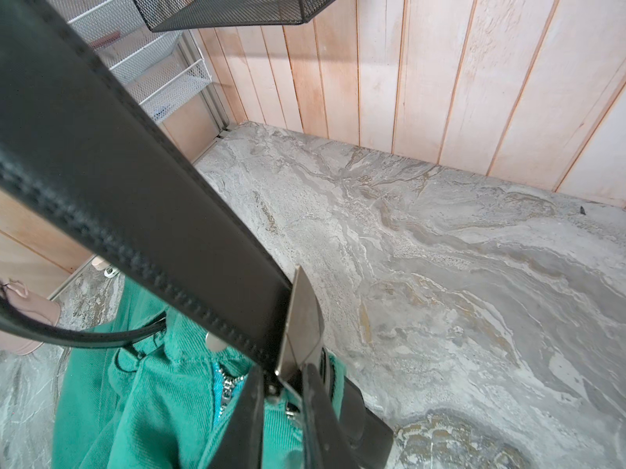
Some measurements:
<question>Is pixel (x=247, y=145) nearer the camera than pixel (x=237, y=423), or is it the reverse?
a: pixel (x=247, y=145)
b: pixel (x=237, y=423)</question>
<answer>b</answer>
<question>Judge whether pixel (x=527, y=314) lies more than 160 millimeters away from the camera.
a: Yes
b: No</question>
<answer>a</answer>
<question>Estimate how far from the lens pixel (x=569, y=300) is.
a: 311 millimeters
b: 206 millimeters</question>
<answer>a</answer>
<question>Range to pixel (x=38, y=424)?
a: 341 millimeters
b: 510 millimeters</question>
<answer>a</answer>
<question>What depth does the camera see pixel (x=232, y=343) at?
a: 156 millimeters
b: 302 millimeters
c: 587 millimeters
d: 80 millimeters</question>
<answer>d</answer>
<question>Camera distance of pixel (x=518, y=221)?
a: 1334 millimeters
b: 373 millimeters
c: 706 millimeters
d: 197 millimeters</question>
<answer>b</answer>
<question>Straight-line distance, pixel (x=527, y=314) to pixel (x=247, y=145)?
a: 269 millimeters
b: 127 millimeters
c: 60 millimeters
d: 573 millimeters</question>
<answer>d</answer>
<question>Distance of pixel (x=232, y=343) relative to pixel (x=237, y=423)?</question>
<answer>21 millimeters</answer>
